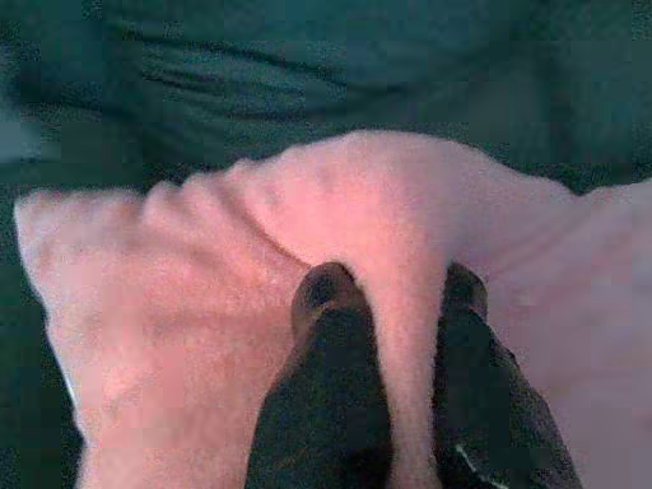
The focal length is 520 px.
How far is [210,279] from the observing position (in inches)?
4.49

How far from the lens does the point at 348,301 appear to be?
75mm

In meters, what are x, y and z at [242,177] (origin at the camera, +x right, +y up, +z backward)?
(-0.020, 0.016, -0.130)

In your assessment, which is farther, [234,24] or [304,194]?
[234,24]

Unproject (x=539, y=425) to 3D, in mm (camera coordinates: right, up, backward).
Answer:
(25, -21, -59)

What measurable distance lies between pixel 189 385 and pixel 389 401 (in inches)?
1.89

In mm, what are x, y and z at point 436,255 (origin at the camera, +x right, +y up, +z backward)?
(17, -2, -79)

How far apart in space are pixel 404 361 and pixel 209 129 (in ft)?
1.658

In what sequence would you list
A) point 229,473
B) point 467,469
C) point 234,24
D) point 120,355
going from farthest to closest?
point 234,24
point 120,355
point 229,473
point 467,469

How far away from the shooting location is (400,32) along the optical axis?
520mm

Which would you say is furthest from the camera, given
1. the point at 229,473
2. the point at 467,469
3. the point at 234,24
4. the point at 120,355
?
the point at 234,24

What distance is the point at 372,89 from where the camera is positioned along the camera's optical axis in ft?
1.756

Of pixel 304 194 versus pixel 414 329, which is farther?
pixel 304 194

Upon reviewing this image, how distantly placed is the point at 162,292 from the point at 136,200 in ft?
0.121

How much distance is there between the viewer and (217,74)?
51.8 centimetres

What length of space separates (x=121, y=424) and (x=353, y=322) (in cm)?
5.3

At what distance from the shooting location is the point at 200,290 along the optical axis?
112 millimetres

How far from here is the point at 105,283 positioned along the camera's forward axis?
117mm

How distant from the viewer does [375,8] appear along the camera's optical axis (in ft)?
1.661

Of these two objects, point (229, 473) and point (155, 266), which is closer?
point (229, 473)

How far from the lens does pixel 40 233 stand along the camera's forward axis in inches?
5.33

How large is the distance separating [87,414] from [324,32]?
471 mm

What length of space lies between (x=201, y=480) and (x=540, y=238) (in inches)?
3.52
